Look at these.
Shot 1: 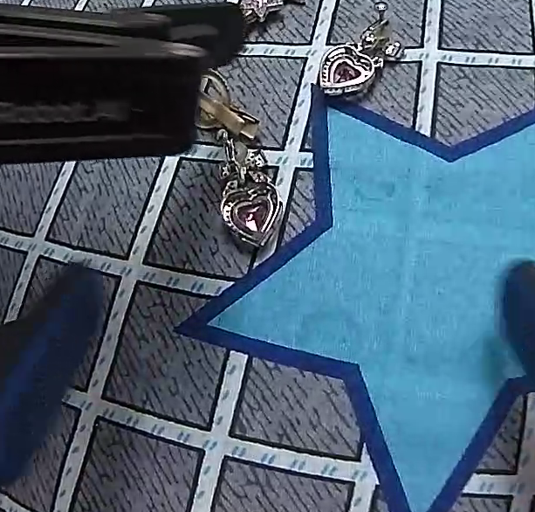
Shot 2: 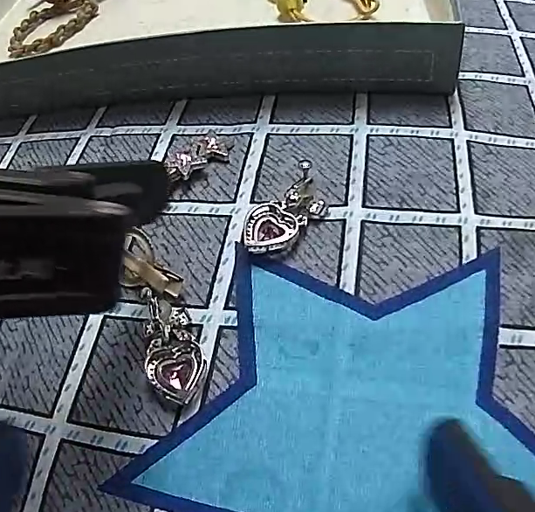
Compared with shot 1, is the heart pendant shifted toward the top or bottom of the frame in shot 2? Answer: Bottom
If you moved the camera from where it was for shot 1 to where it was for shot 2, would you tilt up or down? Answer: Up
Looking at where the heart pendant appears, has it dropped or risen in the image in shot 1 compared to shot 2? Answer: Risen
